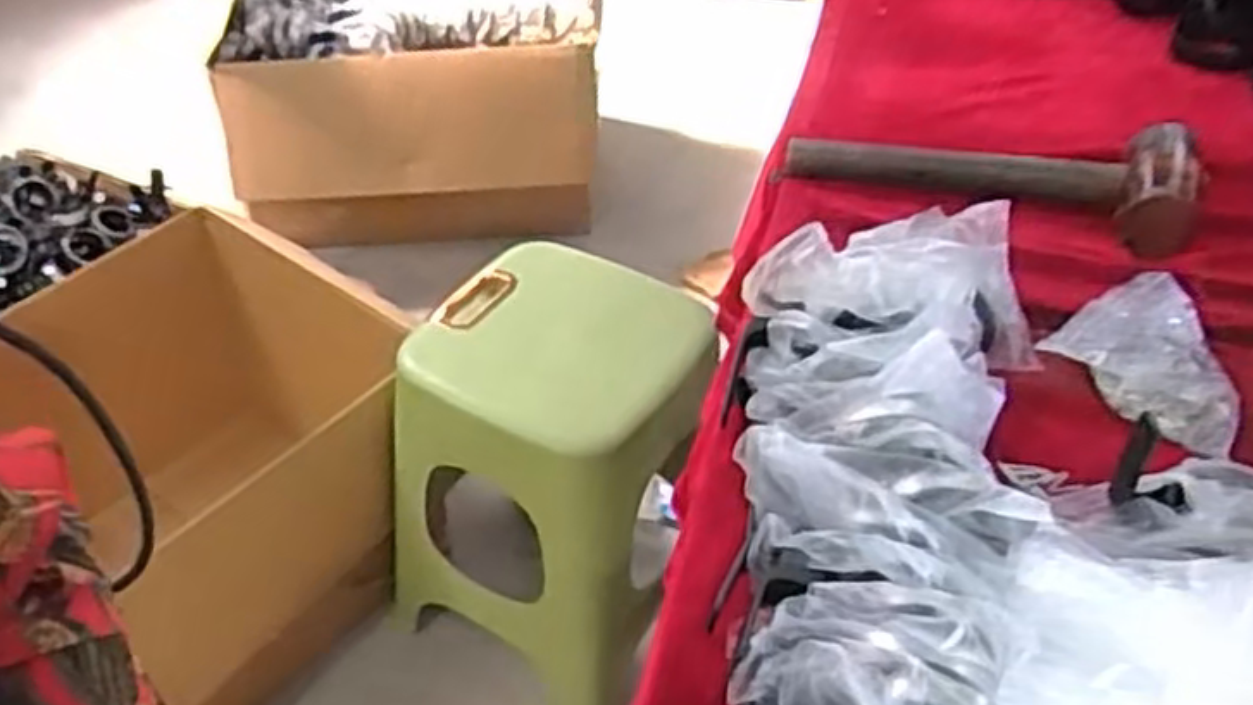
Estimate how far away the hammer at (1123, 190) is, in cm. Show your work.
Edges: (782, 175), (1198, 156)
Physical span across the view ≈ 32.4 cm
Apparent span = √((1198 - 782)² + (175 - 156)²) = 416 px
Focal length ≈ 1110 px
Depth = focal length × physical span / apparent span = 1110 × 32.4 / 416 = 86.5 cm
